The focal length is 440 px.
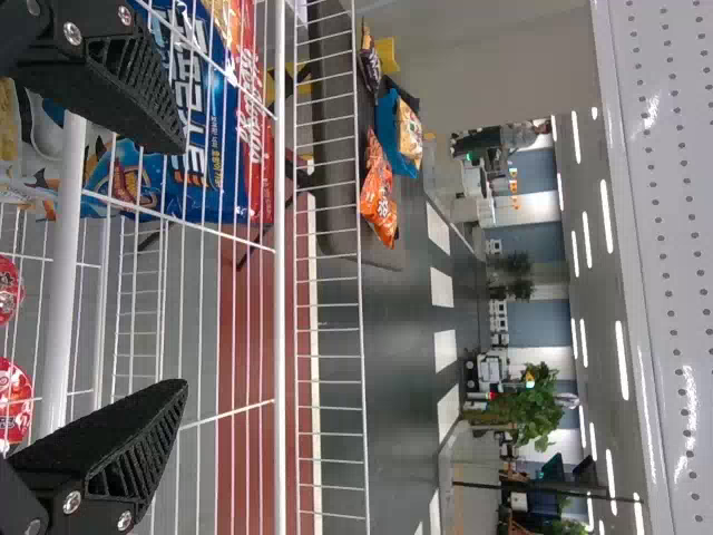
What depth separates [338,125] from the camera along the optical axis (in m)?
1.201

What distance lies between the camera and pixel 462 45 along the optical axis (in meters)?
1.648

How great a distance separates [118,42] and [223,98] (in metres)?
0.374

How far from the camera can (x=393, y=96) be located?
150.1 centimetres

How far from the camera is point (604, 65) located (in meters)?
0.400

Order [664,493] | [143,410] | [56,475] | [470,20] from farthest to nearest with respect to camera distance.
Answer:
[470,20] > [664,493] > [143,410] > [56,475]

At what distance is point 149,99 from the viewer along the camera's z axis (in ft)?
0.410

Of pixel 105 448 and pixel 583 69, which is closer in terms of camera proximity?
pixel 105 448

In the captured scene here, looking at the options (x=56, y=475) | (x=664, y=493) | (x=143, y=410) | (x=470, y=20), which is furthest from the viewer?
(x=470, y=20)

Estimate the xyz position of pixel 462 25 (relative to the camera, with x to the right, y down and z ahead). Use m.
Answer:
(0.366, -0.868, 1.574)

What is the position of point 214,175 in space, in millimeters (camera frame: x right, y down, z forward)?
(-155, -95, 463)

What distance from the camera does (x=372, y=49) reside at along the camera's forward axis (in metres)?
1.381

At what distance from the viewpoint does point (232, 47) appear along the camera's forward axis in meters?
0.467

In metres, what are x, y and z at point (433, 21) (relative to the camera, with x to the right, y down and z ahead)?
(0.263, -0.884, 1.581)

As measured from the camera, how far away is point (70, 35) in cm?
9.5

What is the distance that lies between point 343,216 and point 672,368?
905 millimetres

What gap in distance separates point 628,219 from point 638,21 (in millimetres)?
184

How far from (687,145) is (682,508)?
30.0 cm

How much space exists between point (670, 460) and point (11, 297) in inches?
27.86

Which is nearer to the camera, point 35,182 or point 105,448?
point 105,448

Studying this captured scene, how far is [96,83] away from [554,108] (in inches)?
84.65

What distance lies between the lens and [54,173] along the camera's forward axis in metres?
0.435

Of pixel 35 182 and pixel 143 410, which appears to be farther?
pixel 35 182
